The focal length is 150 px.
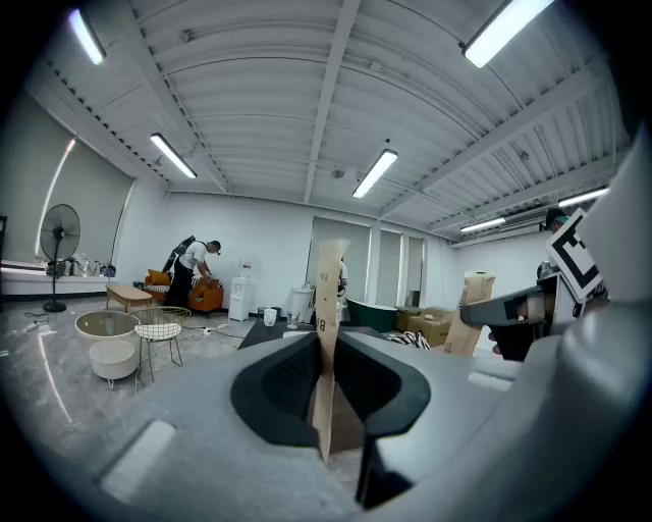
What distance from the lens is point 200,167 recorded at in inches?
92.54

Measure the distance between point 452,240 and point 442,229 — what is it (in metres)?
0.662

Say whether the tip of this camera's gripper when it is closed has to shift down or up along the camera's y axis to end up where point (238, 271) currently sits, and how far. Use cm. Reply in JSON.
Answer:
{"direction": "down", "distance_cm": 21.3}

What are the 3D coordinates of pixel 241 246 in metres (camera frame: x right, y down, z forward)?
(-1.880, -0.281, 3.216)

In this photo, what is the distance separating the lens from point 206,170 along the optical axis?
7.255 feet

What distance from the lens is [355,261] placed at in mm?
3859

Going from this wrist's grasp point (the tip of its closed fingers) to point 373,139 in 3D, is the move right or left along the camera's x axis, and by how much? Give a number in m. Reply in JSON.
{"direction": "right", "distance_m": 0.620}

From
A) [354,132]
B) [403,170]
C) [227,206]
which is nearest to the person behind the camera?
[354,132]

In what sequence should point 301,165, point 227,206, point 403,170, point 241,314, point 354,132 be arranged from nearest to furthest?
1. point 354,132
2. point 403,170
3. point 301,165
4. point 241,314
5. point 227,206

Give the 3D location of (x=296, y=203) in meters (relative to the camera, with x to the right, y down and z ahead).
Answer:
(-0.695, -1.351, 3.600)

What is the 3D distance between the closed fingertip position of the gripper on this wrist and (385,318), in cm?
350.6

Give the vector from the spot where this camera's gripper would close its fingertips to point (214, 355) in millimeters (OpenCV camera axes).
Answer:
(-1316, 1088, 1294)

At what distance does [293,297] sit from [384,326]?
2066 millimetres

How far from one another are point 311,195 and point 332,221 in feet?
2.806

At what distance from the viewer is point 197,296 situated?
93.14 inches

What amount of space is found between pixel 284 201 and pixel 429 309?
3.980m

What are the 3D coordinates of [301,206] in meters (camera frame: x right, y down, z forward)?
(-0.593, -1.271, 3.606)

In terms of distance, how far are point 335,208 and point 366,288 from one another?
2.120m

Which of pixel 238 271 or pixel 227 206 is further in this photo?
pixel 227 206

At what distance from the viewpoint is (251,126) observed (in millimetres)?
1569

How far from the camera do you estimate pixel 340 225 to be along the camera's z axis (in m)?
3.880

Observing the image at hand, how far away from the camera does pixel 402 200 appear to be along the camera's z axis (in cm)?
287.1

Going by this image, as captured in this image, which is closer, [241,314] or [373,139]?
[373,139]

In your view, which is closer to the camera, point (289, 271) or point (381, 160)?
point (381, 160)

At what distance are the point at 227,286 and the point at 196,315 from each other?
0.902 m

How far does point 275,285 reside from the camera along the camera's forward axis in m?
3.275

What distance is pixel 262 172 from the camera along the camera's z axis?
8.704 ft
